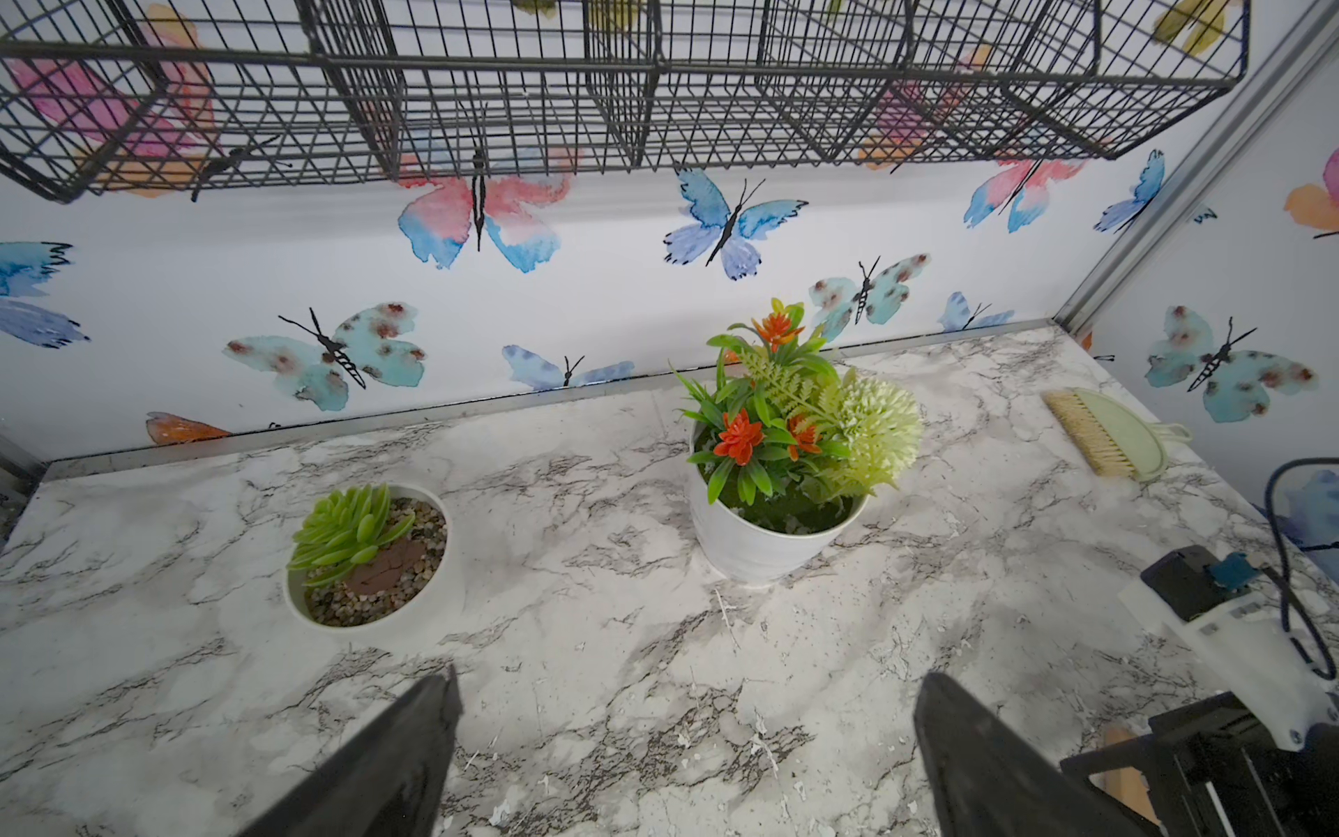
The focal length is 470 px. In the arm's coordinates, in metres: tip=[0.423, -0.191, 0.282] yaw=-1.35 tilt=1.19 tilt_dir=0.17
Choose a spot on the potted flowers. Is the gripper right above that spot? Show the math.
Potted flowers: at (782, 464)
Spot straight below the gripper: (623, 810)
Gap right in the image ≈ 0.079 m
Gap up in the image ≈ 0.146 m
Image right, in the arm's axes = (cos(yaw), sin(yaw)) = (cos(-1.35), sin(-1.35)) = (0.219, -0.976)
Image up, in the arm's axes = (-sin(yaw), cos(yaw)) = (0.976, 0.219)
Move = gap right · image right + gap up · image up = 0.079 · (0.219, -0.976) + 0.146 · (0.976, 0.219) = (0.160, -0.045) m
Target = tip + move = (0.423, -0.191) + (0.160, -0.045) = (0.583, -0.236) m
Distance to move = √(0.160² + (-0.045)²) = 0.166 m
Lined up (within 0.02 m)? 0.166 ≥ 0.02, so no
